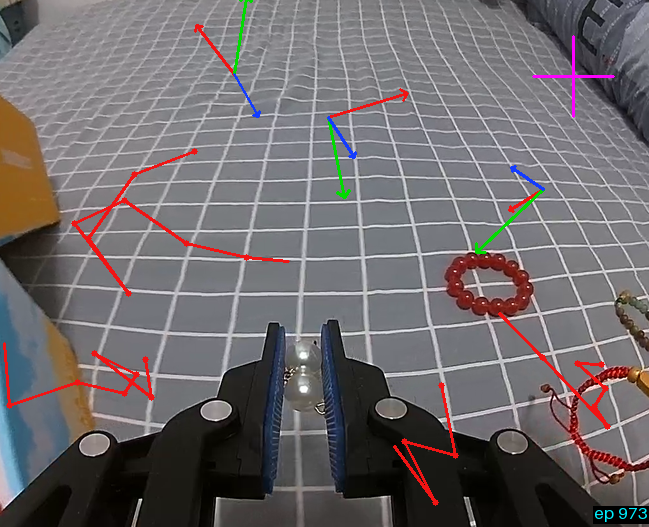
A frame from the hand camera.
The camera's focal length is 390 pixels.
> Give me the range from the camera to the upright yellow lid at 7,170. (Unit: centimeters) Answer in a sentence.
Looking through the camera, the upright yellow lid at 7,170 is about 21.2 cm away.
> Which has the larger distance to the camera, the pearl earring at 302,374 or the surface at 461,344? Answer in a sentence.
Ranking the pearl earring at 302,374 and the surface at 461,344 by depth, the farther comes out as the surface at 461,344.
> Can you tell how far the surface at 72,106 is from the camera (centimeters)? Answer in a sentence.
Along the camera's viewing axis, the surface at 72,106 is 53.2 cm out.
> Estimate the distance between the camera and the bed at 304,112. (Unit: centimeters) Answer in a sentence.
The estimated depth of the bed at 304,112 from the camera is 50.0 cm.
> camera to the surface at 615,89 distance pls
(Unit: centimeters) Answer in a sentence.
The distance from the camera to the surface at 615,89 is 56.3 cm.
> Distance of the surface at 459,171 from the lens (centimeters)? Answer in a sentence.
The camera is separated from the surface at 459,171 by 42.2 cm.
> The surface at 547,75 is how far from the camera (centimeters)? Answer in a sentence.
The scene depth at the surface at 547,75 is 64.1 cm.
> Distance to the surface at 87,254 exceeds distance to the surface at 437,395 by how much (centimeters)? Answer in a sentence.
Seen from the camera, the surface at 87,254 lies further off than the surface at 437,395 by about 7.2 cm.
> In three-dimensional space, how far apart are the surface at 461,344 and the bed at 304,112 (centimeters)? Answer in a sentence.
Between the surface at 461,344 and the bed at 304,112, the distance is 36.9 cm.
